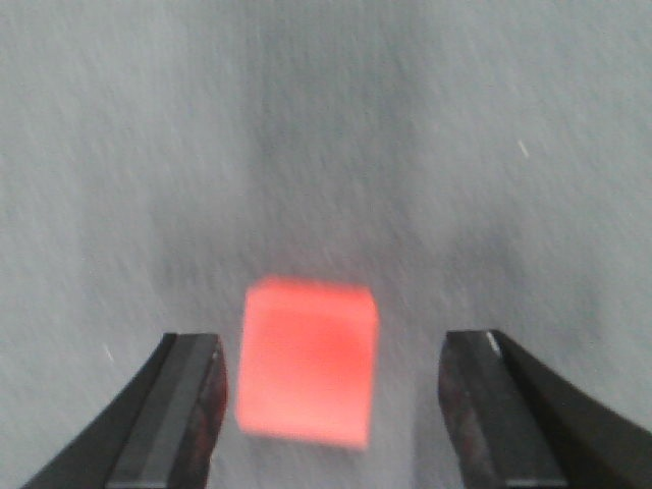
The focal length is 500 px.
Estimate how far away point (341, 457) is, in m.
0.168
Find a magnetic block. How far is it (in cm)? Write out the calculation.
Pixel: (311, 331)
Opposite edges: (240, 356), (373, 368)
Size in pixels = √((373 − 240)² + (368 − 356)²) = 134 px
Actual size ≈ 3.5 cm
Depth = focal length × actual size / size in pixels = 500 × 3.5 / 134 = 13.1 cm
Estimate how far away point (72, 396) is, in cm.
17.2
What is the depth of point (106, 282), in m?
0.171
